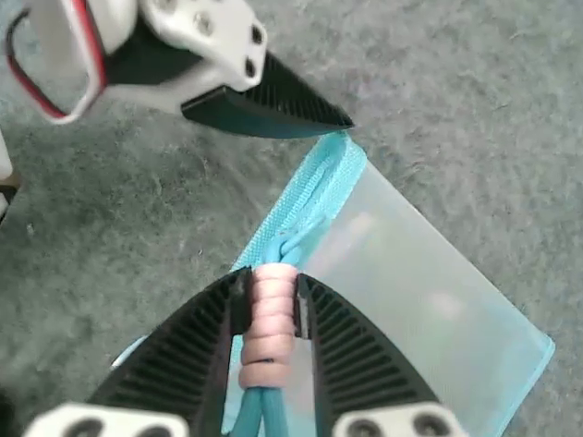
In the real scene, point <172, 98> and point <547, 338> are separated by 0.294 m, point to point.
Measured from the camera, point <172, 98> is 0.126 m away.
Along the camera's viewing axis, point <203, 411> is 0.080 m out.
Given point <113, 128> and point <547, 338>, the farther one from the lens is point <547, 338>.
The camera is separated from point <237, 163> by 0.252 m.
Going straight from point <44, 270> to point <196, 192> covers 0.090 m.
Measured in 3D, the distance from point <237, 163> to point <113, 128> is 0.072 m.
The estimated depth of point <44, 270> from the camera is 0.229 m.
